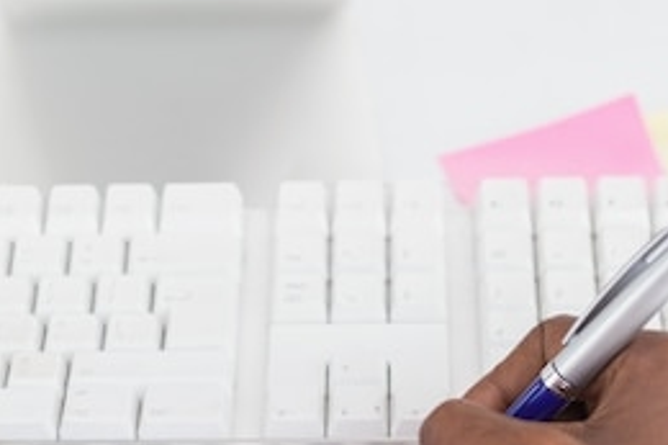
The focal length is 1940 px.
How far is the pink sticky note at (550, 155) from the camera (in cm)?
81.3
